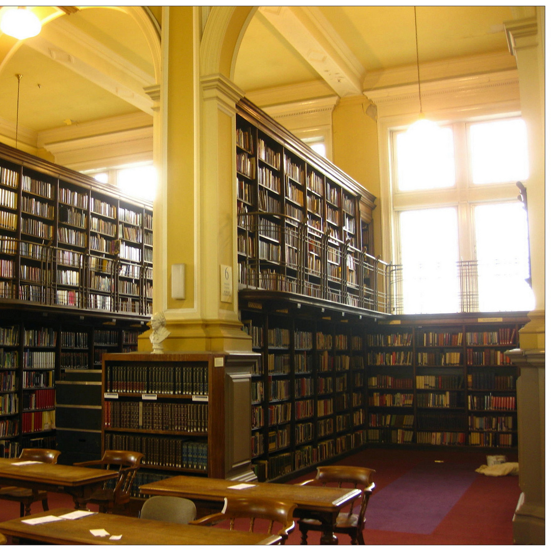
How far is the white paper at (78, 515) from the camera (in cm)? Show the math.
Endpoints: (59, 517), (97, 513)
Physical size ≈ 19.4 cm
Apparent size = √((97 − 59)² + (517 − 513)²) = 38 px
Focal length ≈ 650 px
Depth = focal length × physical size ÷ apparent size = 650 × 19.4 ÷ 38 = 331.8 cm
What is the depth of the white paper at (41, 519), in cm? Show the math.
Endpoints: (23, 523), (59, 517)
Physical size ≈ 17.9 cm
Apparent size = √((59 − 23)² + (523 − 517)²) = 36 px
Depth = focal length × physical size ÷ apparent size = 650 × 17.9 ÷ 36 = 323.2 cm
